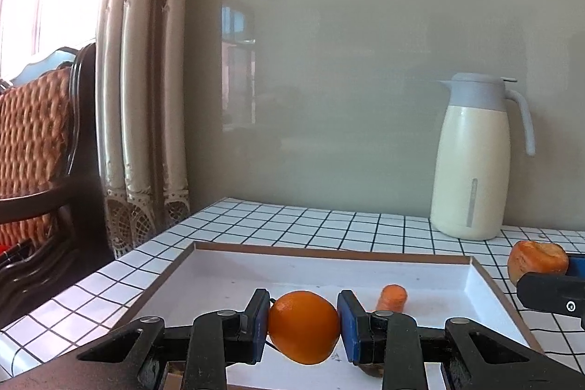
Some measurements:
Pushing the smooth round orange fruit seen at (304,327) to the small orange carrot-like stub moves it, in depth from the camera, farther
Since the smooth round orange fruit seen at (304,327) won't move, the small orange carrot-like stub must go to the left in the image to meet it.
